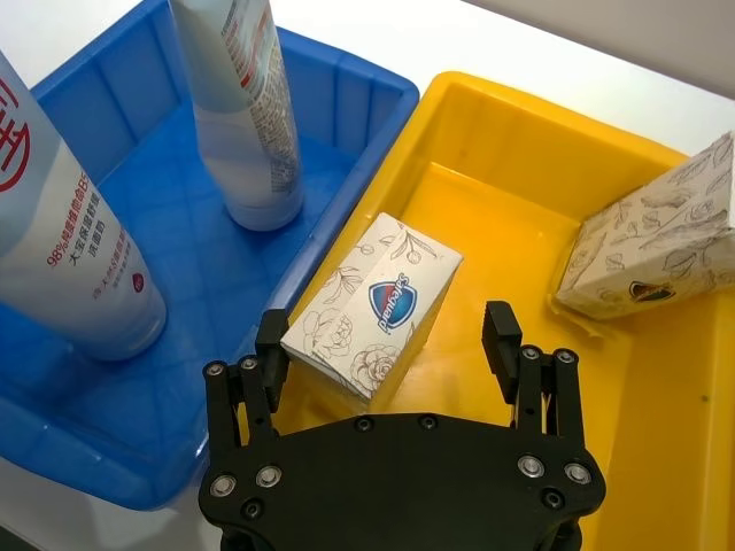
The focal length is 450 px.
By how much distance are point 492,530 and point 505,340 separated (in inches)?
3.19

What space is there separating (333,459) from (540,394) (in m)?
0.070

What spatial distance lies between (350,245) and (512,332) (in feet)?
0.252

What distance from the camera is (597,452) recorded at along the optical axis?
0.761 feet

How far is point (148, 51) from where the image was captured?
0.866 ft

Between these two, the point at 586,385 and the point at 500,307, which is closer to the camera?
the point at 500,307

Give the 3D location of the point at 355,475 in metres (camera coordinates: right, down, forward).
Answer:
(-0.003, 0.047, 0.106)

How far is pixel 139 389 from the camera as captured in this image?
0.222 meters

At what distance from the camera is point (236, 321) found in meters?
0.243

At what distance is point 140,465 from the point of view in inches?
6.06

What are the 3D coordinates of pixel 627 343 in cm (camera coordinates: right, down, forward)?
(15.0, 4.0, 26.0)

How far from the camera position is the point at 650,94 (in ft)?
1.232

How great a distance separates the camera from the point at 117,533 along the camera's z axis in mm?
201

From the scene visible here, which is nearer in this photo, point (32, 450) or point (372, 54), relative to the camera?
point (32, 450)

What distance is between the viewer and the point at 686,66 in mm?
386

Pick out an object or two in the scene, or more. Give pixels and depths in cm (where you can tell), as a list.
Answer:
- small yellow bin [517, 103]: 24.9 cm
- beige packet [660, 246]: 20.6 cm
- white carton [373, 301]

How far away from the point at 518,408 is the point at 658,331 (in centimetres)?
14.7

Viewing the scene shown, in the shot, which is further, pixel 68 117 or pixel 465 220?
pixel 465 220
